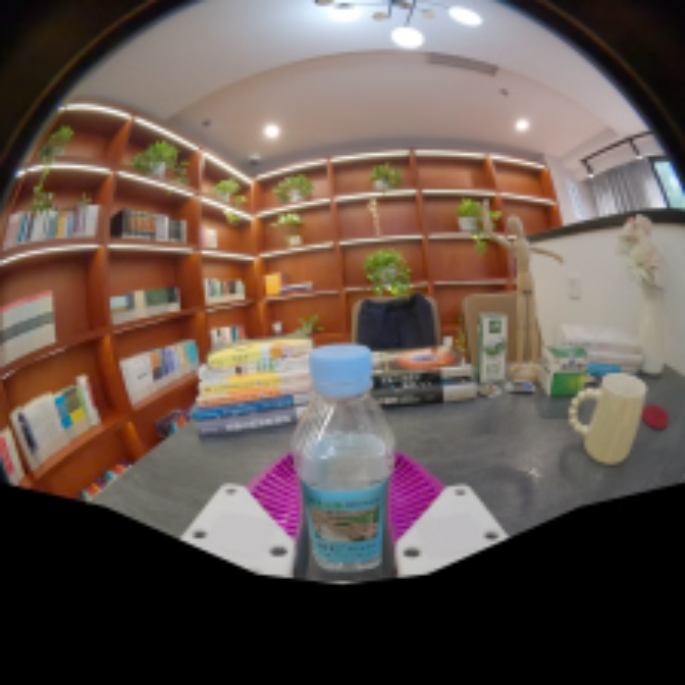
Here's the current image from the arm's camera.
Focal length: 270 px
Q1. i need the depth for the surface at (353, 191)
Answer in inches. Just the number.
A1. 90

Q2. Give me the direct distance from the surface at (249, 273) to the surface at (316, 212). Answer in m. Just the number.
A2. 0.94

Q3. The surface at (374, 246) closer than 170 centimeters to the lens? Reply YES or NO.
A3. NO

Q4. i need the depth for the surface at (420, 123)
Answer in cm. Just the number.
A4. 166

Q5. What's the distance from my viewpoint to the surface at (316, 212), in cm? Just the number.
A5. 243

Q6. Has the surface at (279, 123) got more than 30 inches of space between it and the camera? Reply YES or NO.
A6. YES

